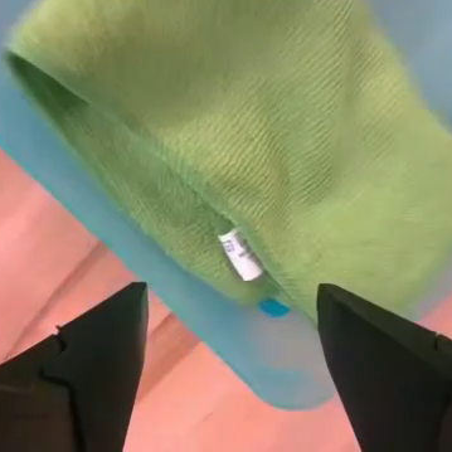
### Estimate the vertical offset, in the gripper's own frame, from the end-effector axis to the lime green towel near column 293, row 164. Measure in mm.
up 27

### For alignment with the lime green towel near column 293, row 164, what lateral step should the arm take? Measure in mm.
right 25

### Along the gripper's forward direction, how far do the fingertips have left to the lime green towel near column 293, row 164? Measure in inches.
2

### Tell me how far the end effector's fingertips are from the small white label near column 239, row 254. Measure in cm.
4

